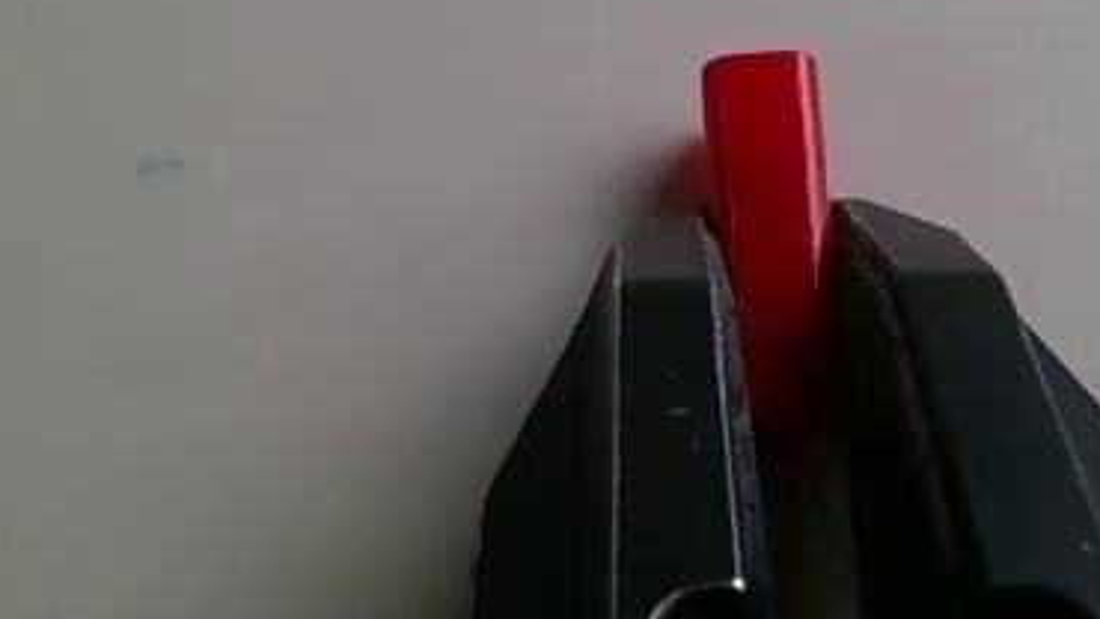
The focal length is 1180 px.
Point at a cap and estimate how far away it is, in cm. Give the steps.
Position in the image: (768, 180)
Endpoints: (756, 51), (793, 424)
Apparent span = sqrt((793 - 756)**2 + (424 - 51)**2) = 375 px
Real span ~ 3.2 cm
Depth = focal length * real span / apparent span = 1180 * 3.2 / 375 = 10.1 cm
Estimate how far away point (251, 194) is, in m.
0.110
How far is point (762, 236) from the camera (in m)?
0.096
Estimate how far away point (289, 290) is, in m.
0.105
